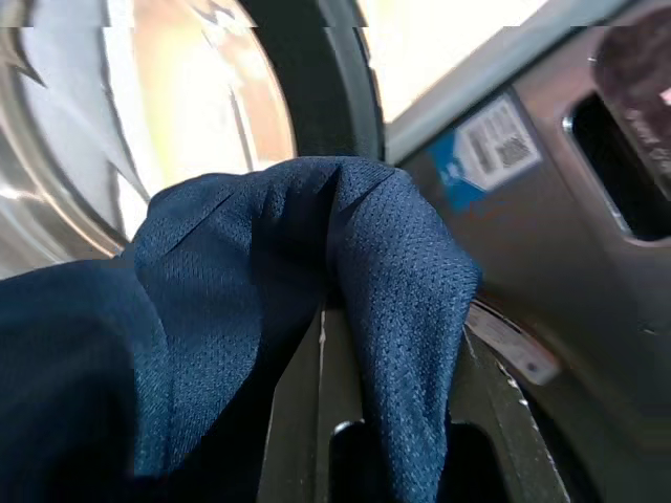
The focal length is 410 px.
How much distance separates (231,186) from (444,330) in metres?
0.07

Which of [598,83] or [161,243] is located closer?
[161,243]

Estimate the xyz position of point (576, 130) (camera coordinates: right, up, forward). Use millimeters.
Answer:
(150, 77, 250)

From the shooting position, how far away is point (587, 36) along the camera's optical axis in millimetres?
246

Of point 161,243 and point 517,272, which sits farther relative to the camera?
point 517,272

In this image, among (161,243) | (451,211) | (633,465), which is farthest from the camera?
(451,211)

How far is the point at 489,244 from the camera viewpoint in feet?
0.95

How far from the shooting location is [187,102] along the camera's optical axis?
0.29 m

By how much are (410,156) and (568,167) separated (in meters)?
0.12

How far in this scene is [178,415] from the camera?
0.09 m

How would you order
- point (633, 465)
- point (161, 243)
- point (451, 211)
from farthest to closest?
point (451, 211), point (633, 465), point (161, 243)

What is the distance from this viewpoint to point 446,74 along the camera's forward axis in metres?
0.29

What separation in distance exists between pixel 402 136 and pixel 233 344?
0.26 metres

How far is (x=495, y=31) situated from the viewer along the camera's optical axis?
0.869ft

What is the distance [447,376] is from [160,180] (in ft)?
0.99

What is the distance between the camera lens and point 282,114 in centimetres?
27.0

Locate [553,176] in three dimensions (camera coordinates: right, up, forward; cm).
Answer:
(14.0, 5.0, 25.9)

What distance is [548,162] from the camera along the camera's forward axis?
0.26 m

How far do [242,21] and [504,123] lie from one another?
18.4 centimetres

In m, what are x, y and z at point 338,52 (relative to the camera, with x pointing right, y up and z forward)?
(0.003, 0.117, 0.236)

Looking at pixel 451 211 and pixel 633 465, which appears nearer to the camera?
pixel 633 465

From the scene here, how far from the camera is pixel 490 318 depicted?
288 mm

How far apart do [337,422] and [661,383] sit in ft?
0.77
